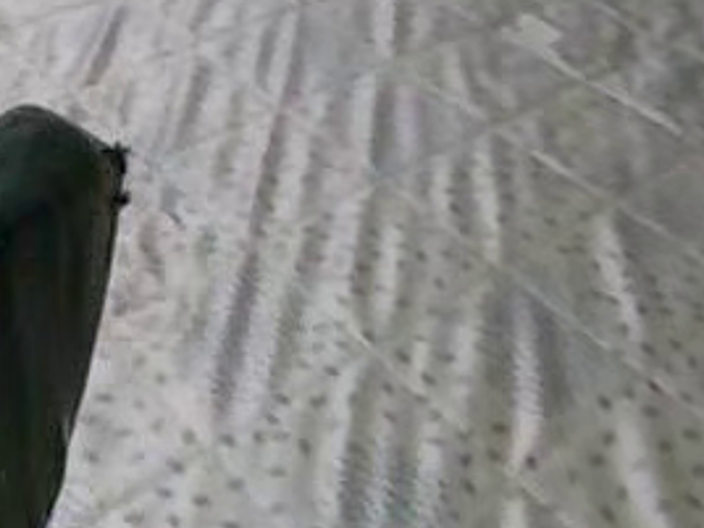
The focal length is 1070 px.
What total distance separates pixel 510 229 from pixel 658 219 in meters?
0.091

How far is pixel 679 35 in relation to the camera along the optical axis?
78.7cm

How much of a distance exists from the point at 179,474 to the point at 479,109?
0.325 m

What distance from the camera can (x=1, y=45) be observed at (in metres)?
0.736

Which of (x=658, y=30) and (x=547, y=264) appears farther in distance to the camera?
(x=658, y=30)

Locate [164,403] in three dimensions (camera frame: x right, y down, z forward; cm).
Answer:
(-8.9, 6.5, 52.6)

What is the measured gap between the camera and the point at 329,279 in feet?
1.925

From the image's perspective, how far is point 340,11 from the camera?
30.84 inches

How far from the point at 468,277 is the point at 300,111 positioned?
0.572ft

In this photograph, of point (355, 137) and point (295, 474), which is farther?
point (355, 137)

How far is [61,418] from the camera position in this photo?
0.303 feet

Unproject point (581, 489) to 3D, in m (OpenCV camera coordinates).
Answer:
(0.104, 0.101, 0.501)

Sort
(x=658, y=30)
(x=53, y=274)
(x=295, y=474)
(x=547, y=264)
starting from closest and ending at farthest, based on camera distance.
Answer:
(x=53, y=274) < (x=295, y=474) < (x=547, y=264) < (x=658, y=30)

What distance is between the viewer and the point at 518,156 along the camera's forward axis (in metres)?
0.672

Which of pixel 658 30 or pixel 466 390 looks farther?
pixel 658 30

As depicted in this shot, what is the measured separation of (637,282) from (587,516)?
0.155 m

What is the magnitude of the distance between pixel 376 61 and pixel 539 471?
1.104ft

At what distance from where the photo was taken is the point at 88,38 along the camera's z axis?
74.8 cm

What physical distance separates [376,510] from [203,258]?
17.8 centimetres

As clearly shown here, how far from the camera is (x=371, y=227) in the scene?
0.619m

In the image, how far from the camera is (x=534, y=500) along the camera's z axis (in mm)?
496

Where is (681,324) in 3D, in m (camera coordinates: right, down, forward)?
(0.175, 0.032, 0.578)

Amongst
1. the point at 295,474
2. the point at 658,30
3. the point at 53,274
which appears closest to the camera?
the point at 53,274
